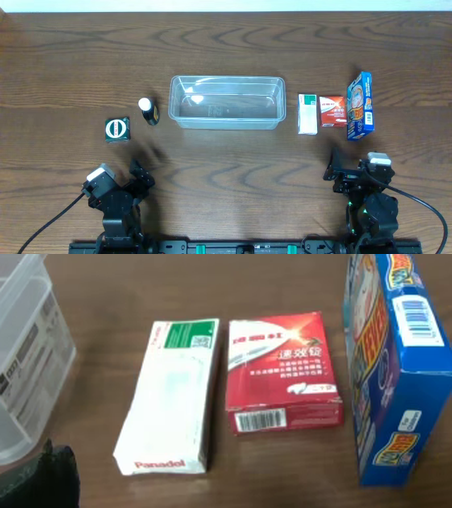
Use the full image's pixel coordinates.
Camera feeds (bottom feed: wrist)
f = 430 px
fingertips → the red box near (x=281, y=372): 18 cm
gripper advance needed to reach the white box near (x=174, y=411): 15 cm
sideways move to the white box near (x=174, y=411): left by 7 cm
